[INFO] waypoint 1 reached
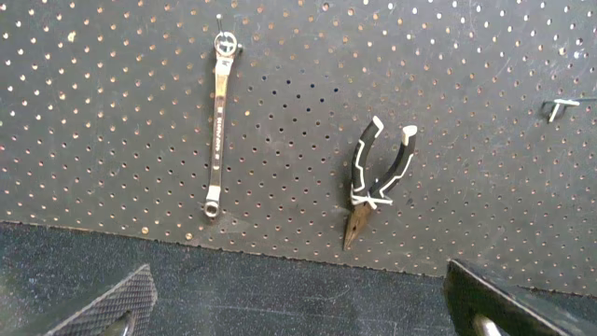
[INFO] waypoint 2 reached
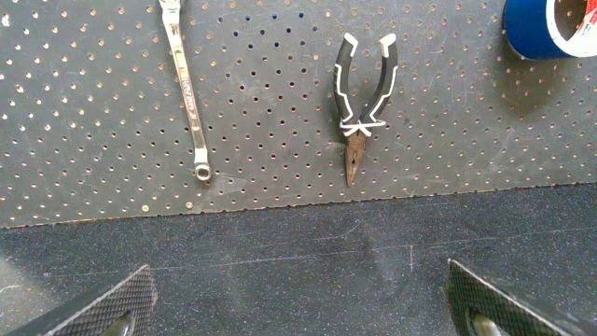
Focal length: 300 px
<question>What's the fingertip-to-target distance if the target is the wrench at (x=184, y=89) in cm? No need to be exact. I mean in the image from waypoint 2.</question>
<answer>25</answer>
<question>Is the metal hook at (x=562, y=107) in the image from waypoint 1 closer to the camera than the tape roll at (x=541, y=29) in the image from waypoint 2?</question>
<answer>No.</answer>
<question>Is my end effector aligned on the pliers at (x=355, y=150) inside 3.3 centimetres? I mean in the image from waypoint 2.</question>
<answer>No.</answer>
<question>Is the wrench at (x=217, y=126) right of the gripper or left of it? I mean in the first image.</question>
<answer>left</answer>
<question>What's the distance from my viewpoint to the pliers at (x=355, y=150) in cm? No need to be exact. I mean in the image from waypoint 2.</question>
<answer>34</answer>
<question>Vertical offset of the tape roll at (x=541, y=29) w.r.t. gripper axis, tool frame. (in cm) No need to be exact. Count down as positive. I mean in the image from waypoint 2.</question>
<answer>-7</answer>
